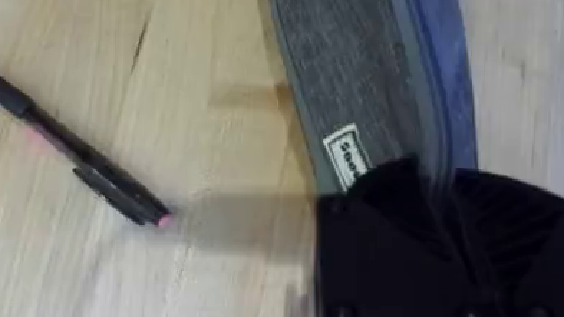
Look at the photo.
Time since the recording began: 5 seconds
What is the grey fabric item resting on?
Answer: A light wooden surface.
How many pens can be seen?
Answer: There is one pen.
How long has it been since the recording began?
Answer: It has been 5 seconds since the recording began.
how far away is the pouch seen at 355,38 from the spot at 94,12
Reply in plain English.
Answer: Roughly 16.5 centimeters in a straight line.
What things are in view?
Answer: A black pen with a pink end, a grey and blue fabric item with a small label, a light wooden surface, and part of a black gripper.
